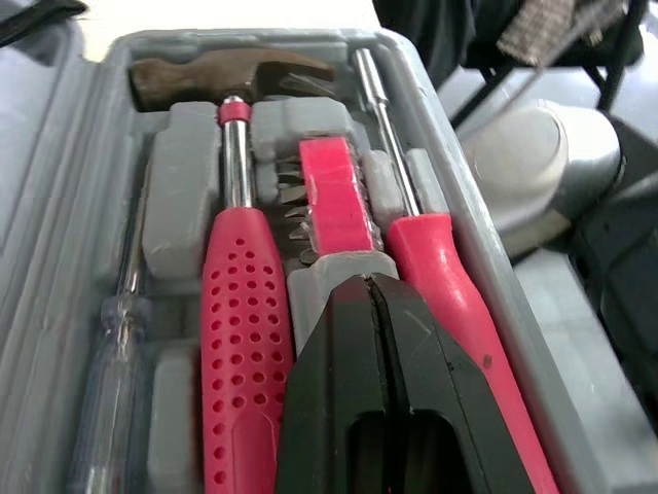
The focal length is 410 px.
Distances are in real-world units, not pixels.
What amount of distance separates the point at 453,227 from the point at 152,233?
3.39 inches

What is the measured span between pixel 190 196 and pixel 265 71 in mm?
63

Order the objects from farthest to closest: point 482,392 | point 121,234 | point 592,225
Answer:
point 592,225, point 121,234, point 482,392

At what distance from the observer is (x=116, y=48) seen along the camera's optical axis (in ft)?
0.48

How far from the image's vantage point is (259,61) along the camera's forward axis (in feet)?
0.49

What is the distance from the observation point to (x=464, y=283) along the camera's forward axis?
106 millimetres

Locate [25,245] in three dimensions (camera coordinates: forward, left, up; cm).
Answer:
(9.6, 7.5, 0.0)

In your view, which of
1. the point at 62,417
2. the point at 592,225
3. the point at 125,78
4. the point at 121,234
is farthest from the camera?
the point at 592,225

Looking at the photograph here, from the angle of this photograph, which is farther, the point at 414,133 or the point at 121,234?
the point at 414,133

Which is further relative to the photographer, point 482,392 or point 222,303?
point 222,303

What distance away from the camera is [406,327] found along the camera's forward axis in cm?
7.1

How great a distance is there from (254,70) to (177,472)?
12.9 centimetres

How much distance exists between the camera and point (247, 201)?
11.7 cm

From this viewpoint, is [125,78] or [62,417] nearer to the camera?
[62,417]

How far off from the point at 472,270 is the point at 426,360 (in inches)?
2.21

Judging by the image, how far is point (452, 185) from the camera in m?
0.13

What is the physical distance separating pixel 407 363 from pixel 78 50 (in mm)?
159

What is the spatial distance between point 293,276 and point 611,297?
0.19 metres

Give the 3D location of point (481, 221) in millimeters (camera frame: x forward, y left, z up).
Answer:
(120, -44, 7)

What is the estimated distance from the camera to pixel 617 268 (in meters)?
0.21

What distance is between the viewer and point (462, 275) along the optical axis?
108 mm

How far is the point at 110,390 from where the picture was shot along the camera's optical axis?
0.09 meters

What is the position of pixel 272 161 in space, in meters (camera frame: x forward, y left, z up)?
(0.129, 0.019, 0.027)
